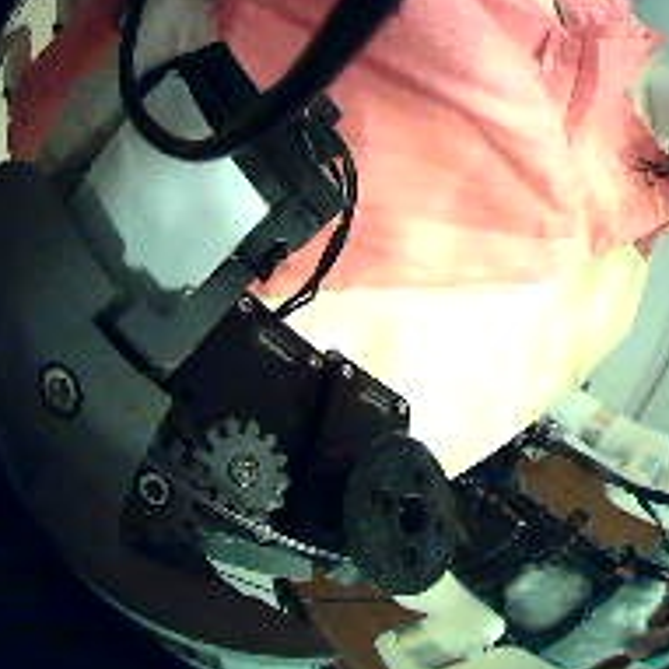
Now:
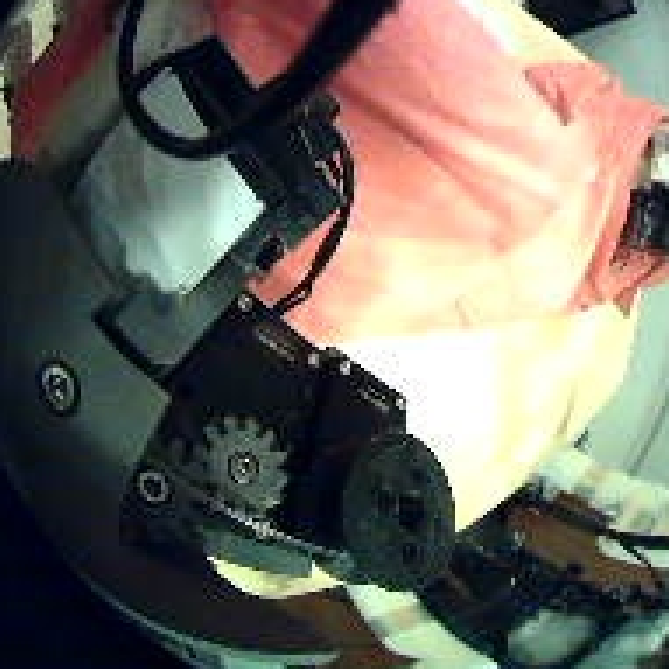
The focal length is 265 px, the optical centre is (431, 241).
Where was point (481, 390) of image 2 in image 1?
[506, 303]
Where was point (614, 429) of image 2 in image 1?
[616, 380]
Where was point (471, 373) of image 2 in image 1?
[498, 281]
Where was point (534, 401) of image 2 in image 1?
[552, 327]
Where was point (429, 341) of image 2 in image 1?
[460, 237]
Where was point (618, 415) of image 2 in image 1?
[617, 368]
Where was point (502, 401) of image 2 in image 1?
[524, 320]
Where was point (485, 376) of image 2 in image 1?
[511, 288]
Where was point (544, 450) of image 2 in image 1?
[555, 385]
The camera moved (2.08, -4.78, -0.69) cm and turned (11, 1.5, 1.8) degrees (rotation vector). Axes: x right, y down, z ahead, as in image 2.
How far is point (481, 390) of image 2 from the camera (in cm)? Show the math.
Same point in image 1: (506, 303)
Lens distortion: too large to triangulate
Depth ≈ 26.1 cm
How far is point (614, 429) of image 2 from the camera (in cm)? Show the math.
Same point in image 1: (616, 380)
Lens distortion: too large to triangulate
Depth ≈ 103.4 cm
